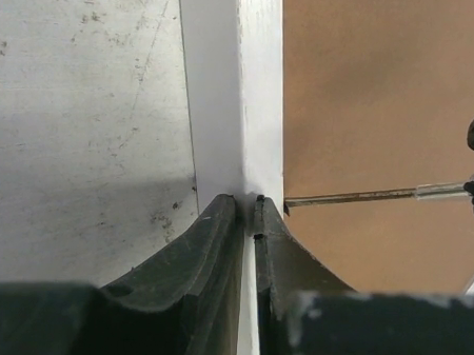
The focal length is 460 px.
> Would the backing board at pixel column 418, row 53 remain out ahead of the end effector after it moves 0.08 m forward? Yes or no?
yes
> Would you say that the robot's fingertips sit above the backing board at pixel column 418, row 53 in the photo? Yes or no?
No.
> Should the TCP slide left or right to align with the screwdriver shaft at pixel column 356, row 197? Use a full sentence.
In the photo, the screwdriver shaft at pixel column 356, row 197 is found to the right of the gripper.
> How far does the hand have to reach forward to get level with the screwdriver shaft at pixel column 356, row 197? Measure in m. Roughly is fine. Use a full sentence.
The approach depth from the fingertips to the screwdriver shaft at pixel column 356, row 197 is about 0.04 m.
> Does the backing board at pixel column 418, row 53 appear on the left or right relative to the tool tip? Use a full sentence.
In this image, the backing board at pixel column 418, row 53 sits on the gripper's right.
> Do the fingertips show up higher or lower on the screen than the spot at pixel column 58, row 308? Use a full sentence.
In the image, the fingertips appear higher than the spot at pixel column 58, row 308.
